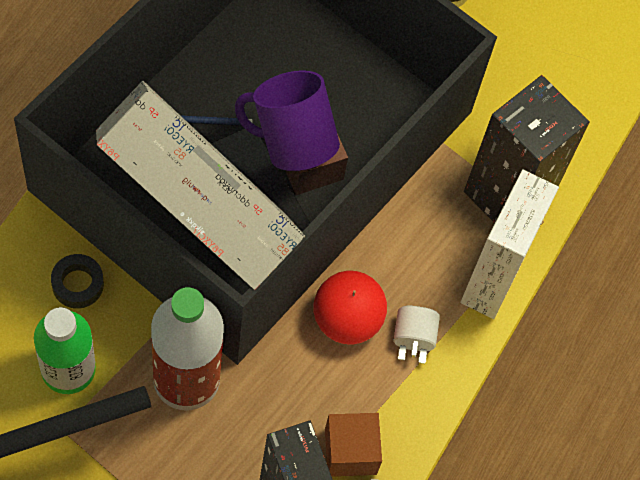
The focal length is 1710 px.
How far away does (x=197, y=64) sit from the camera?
191.6cm

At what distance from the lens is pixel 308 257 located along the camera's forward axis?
1721 mm

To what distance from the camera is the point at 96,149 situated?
186.5 cm

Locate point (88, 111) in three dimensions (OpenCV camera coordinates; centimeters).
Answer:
(-24.6, -13.6, 181.4)

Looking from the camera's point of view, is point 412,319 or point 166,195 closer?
point 166,195

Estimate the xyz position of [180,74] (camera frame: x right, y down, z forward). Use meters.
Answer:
(-0.156, -0.185, 1.910)

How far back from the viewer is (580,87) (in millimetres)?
1949

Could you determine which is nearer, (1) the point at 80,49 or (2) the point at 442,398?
(2) the point at 442,398

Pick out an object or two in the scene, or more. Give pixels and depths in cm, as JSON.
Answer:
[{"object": "block", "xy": [353, 444], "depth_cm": 170.7}]

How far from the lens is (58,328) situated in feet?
5.390

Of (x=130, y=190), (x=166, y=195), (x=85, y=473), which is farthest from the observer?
(x=130, y=190)

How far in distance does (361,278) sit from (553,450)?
80.6cm

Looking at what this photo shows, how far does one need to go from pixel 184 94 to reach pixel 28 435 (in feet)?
1.499

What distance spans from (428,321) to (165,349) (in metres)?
0.307

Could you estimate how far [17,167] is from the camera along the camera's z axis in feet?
8.449

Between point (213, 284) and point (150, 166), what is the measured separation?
0.426 feet

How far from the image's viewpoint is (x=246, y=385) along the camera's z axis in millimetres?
1776

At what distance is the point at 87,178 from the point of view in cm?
166.8
